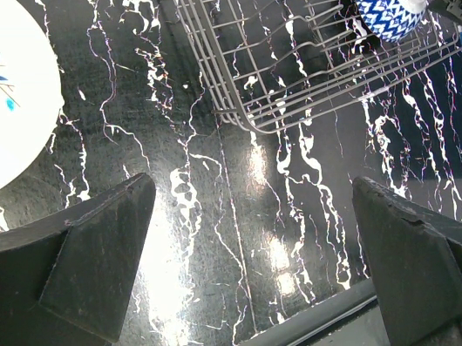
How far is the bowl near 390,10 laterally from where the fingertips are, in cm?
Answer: right 17.5 cm
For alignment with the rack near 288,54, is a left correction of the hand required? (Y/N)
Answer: N
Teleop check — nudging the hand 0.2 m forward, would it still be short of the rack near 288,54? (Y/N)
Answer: Y
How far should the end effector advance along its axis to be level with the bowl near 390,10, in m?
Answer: 0.344 m
